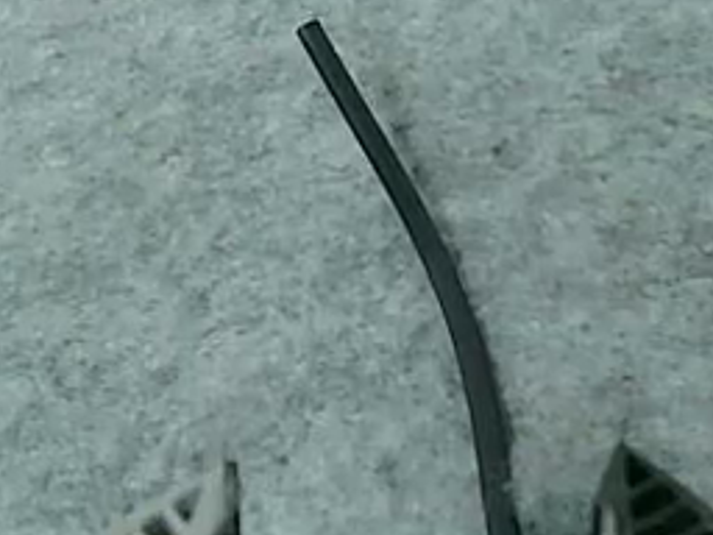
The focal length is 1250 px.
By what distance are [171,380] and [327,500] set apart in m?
0.047

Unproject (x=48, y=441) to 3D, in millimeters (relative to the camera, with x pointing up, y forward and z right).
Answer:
(-35, 250, -61)

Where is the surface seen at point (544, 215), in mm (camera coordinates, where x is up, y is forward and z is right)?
(10, 243, 36)

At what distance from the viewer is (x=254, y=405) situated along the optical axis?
238mm

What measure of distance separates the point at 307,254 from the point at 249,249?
1.4 cm

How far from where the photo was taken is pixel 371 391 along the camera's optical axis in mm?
231

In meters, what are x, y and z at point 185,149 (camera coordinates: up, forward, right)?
(0.027, 0.290, -0.040)

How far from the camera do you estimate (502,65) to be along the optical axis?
0.897 ft

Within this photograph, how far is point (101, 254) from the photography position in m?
0.278

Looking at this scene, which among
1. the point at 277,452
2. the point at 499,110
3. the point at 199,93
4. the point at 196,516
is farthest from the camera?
the point at 199,93

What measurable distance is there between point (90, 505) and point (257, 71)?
0.375ft

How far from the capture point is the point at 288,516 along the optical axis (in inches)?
8.67

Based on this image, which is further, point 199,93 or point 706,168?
point 199,93

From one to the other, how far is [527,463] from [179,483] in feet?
0.214

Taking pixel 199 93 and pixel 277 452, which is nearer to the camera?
pixel 277 452

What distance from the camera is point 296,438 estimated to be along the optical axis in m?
0.230

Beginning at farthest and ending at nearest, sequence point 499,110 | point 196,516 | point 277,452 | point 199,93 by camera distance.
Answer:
point 199,93 → point 499,110 → point 277,452 → point 196,516

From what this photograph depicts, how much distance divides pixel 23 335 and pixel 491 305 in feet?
0.339

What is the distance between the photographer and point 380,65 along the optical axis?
0.941 feet

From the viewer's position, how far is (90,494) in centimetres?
23.8

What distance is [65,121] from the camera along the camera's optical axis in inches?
12.27

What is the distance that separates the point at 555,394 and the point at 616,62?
3.18 inches
